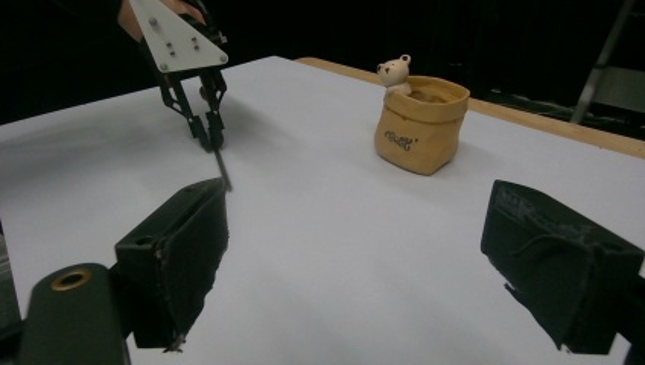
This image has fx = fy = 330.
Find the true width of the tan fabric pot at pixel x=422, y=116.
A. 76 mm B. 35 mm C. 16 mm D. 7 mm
A
